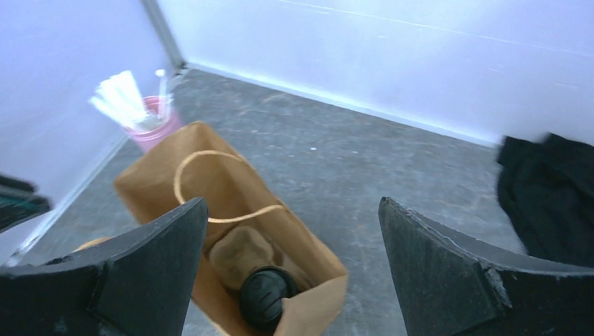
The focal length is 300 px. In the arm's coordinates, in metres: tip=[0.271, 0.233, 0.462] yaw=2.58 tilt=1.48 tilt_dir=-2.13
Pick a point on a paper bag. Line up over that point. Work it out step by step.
Paper bag: at (217, 176)
Going straight down, the gripper lands at: (317, 323)
Gap right in the picture ≈ -0.139 m
Gap up in the picture ≈ 0.178 m
Picture right, in the arm's axes = (cos(yaw), sin(yaw)) = (cos(2.58), sin(2.58)) = (-0.846, 0.533)
Picture up, in the arm's axes = (-sin(yaw), cos(yaw)) = (-0.533, -0.846)
Move = gap right * picture right + gap up * picture up = -0.139 * (-0.846, 0.533) + 0.178 * (-0.533, -0.846) = (0.023, -0.225) m
Goal = tip + move = (0.271, 0.233) + (0.023, -0.225) = (0.294, 0.008) m
Length of the move = sqrt(0.023^2 + (-0.225)^2) = 0.226 m
Lined up already (within 0.02 m)? 0.226 >= 0.02, so no
